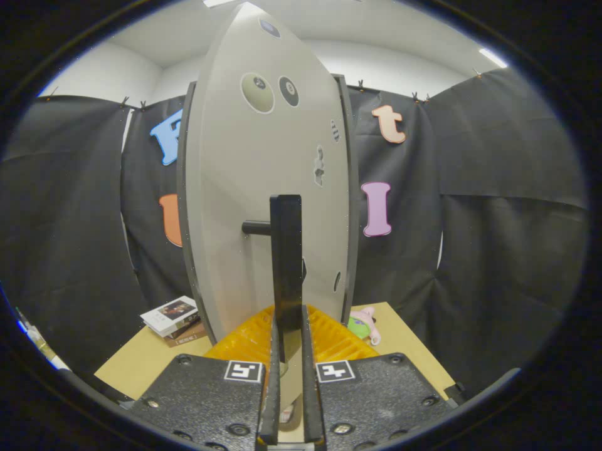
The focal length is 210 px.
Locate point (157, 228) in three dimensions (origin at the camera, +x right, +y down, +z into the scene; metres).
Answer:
(-0.735, 0.012, 0.870)

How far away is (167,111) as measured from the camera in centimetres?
86.0

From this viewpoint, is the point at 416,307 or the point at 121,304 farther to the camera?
the point at 416,307

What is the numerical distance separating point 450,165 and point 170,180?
1.525 m

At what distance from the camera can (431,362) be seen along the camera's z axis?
43.8 cm

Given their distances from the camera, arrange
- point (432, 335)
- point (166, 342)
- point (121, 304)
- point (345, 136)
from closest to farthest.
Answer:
point (345, 136) < point (166, 342) < point (121, 304) < point (432, 335)

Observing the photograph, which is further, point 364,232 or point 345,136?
point 364,232

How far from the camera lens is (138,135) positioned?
836mm

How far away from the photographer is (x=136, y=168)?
842mm

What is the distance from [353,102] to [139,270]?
1.618 meters

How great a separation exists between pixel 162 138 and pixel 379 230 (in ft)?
4.412

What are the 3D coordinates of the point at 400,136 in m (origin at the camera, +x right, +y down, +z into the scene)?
(0.569, -0.583, 0.967)

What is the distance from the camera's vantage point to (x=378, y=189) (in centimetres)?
100.8

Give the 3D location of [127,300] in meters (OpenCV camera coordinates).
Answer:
(-0.962, 0.476, 0.763)

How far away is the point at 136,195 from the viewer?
84.6 centimetres

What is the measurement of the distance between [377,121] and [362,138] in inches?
6.98

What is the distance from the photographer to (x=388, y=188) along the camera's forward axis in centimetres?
101.0

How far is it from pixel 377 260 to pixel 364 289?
0.693 ft

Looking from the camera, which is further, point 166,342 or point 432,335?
point 432,335

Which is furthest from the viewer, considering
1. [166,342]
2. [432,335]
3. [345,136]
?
[432,335]

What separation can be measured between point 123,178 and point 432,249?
1.888 m

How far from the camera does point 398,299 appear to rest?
3.673 ft

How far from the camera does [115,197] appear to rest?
77.6 centimetres
